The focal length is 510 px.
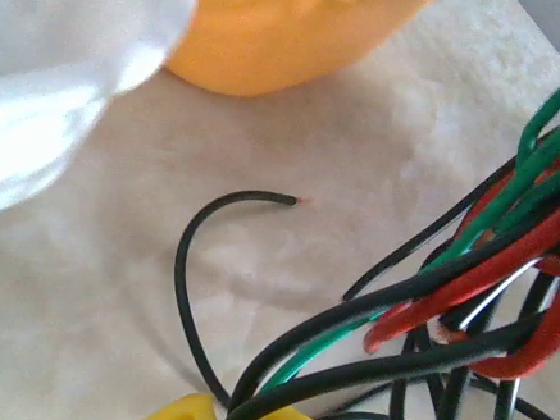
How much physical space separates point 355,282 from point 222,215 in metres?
0.06

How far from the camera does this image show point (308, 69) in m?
0.20

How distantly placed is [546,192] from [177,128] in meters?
0.12

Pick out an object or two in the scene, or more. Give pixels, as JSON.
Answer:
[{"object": "black cable", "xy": [359, 374]}]

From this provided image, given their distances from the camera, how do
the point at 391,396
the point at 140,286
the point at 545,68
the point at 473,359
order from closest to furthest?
the point at 473,359
the point at 140,286
the point at 391,396
the point at 545,68

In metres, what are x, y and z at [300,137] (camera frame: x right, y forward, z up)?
(0.008, 0.208, 0.029)

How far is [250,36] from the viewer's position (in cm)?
15.8

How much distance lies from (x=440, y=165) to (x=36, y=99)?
22.0 centimetres

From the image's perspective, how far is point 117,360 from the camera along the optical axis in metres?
0.12

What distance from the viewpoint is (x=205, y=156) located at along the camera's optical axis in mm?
174

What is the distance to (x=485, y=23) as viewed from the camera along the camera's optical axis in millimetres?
395

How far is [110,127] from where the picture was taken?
0.515ft

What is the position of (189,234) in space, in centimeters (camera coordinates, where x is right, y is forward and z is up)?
(-2.8, 15.2, -0.8)

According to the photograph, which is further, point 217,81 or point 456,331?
point 217,81

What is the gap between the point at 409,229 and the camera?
0.722ft

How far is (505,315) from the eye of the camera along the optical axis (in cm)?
22.9

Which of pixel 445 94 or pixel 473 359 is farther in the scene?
pixel 445 94

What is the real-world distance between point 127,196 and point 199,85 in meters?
0.05
